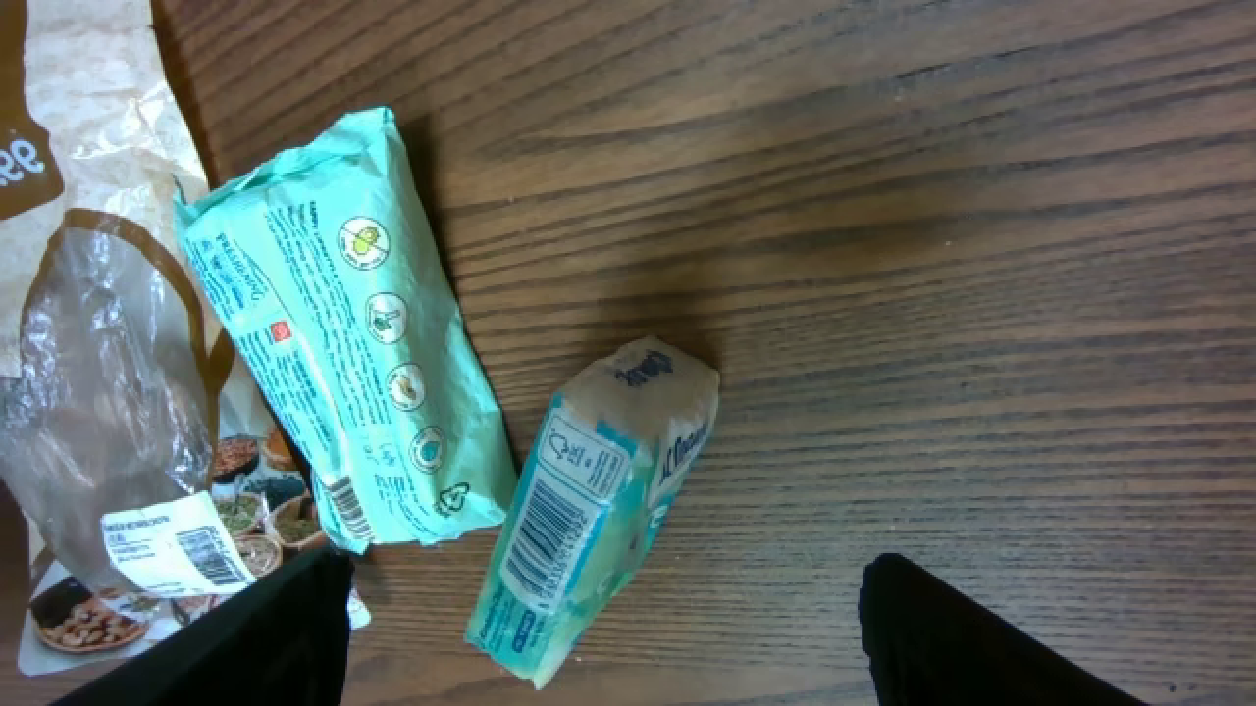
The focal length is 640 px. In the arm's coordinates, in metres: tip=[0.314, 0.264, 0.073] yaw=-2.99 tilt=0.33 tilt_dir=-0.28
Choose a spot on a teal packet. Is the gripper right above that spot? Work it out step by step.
Teal packet: pixel (630, 420)
Going straight down, the gripper lands at: (682, 462)
Offset right in the picture ≈ -0.009 m
Offset up in the picture ≈ 0.013 m
Picture right, in the arm's axes = (cos(yaw), sin(yaw)) = (cos(-2.99), sin(-2.99)) = (-0.989, -0.151)
Picture up, in the arm's axes = (-sin(yaw), cos(yaw)) = (0.151, -0.989)
Move = offset right * picture right + offset up * picture up = -0.009 * (-0.989, -0.151) + 0.013 * (0.151, -0.989) = (0.011, -0.011) m
New position = tip + move = (0.314, 0.264) + (0.011, -0.011) = (0.325, 0.253) m
Distance to move = sqrt(0.011^2 + (-0.011)^2) = 0.016 m
Lined up (within 0.02 m)? 0.016 < 0.02, so yes
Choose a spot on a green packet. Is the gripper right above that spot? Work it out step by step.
Green packet: pixel (307, 244)
Going straight down, the gripper lands at: (682, 462)
Offset right in the picture ≈ -0.102 m
Offset up in the picture ≈ 0.040 m
Picture right, in the arm's axes = (cos(yaw), sin(yaw)) = (cos(-2.99), sin(-2.99)) = (-0.989, -0.151)
Picture up, in the arm's axes = (-sin(yaw), cos(yaw)) = (0.151, -0.989)
Move = offset right * picture right + offset up * picture up = -0.102 * (-0.989, -0.151) + 0.040 * (0.151, -0.989) = (0.107, -0.024) m
New position = tip + move = (0.314, 0.264) + (0.107, -0.024) = (0.421, 0.240) m
Distance to move = sqrt(0.107^2 + (-0.024)^2) = 0.110 m
Lined up (within 0.02 m)? 0.110 >= 0.02, so no
